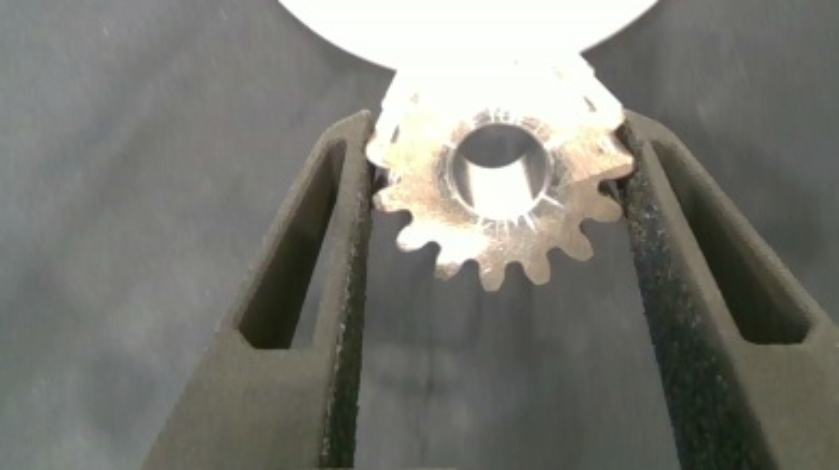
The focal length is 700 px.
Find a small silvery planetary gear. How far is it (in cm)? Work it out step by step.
Pixel: (501, 205)
Edges: (386, 183), (629, 168)
Size in pixels = sqrt((629 - 386)^2 + (183 - 168)^2) = 243 px
Real size: about 3.8 cm
Distance = focal length * real size / size in pixels = 700 * 3.8 / 243 = 10.9 cm
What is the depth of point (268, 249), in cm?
9.0
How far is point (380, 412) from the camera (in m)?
0.214
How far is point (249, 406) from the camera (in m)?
0.070
